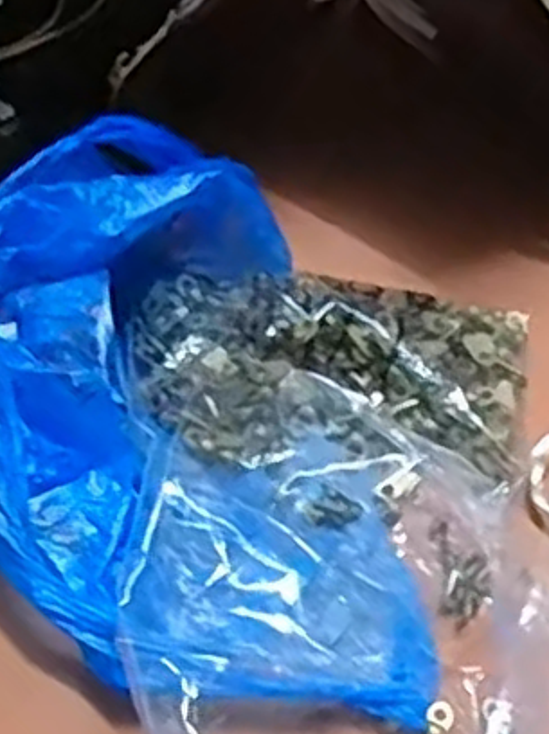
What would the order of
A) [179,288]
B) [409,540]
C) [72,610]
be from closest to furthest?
[72,610], [409,540], [179,288]

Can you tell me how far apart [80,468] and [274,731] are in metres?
0.119

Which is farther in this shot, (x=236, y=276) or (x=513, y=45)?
(x=513, y=45)

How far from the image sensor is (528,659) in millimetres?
374

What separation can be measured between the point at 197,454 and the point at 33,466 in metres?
0.070

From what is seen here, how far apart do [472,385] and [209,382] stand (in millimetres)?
106

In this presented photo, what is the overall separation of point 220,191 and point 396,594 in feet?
0.590

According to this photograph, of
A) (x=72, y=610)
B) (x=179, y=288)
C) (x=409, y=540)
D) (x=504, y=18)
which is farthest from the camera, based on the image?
(x=504, y=18)

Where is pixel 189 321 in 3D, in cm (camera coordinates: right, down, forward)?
(-3.6, -1.9, 45.6)

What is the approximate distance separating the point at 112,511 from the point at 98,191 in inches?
5.10

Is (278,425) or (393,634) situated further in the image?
(278,425)

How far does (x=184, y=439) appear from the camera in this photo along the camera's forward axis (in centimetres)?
42.2

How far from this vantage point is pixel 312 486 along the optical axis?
0.415m

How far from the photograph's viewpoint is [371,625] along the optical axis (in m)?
0.377

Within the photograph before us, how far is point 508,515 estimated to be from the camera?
16.19 inches

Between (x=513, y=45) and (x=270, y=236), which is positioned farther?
(x=513, y=45)

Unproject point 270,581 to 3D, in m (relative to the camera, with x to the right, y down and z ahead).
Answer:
(-0.001, 0.078, 0.381)

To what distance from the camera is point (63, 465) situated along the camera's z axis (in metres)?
0.386

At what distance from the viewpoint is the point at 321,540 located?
401 mm

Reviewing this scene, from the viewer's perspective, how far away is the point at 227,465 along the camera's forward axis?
1.379 ft

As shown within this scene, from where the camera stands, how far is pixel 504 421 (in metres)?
0.442

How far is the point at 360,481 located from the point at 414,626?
65mm

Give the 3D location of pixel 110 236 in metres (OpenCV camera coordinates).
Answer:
(-0.065, -0.051, 0.427)
